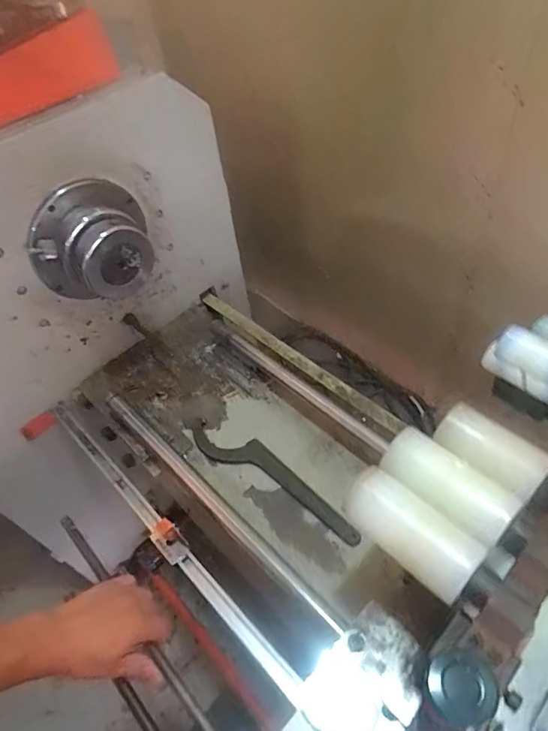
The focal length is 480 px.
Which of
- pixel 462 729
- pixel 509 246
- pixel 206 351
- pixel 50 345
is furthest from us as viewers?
pixel 509 246

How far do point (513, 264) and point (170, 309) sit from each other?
2.913 feet

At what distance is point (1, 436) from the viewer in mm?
854

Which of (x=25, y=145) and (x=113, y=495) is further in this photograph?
(x=113, y=495)

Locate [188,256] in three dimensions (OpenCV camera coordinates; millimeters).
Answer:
(-165, -211, 930)

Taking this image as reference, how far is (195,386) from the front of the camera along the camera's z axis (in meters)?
0.888

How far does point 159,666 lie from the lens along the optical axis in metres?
0.507

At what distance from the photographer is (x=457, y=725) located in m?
0.452

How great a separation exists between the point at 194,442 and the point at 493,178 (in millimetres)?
903

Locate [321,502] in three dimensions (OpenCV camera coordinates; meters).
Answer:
(0.071, 0.205, 0.721)

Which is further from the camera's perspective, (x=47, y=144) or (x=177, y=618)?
(x=177, y=618)

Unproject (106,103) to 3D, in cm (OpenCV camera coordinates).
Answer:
(-23.6, -37.1, 68.1)

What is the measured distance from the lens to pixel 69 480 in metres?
0.994

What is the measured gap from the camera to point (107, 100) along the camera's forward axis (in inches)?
26.83

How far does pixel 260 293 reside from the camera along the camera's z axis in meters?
1.693

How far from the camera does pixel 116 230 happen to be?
0.698 meters

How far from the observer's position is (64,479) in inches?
38.83

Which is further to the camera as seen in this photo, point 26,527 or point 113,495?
point 113,495

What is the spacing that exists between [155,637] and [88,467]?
1.855 ft

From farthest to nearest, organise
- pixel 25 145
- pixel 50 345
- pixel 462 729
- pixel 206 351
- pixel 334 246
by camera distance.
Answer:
1. pixel 334 246
2. pixel 206 351
3. pixel 50 345
4. pixel 25 145
5. pixel 462 729

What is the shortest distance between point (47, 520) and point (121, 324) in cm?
46.6

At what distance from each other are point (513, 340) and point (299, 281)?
123.0 centimetres

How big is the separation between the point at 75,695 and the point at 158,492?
53.0 cm
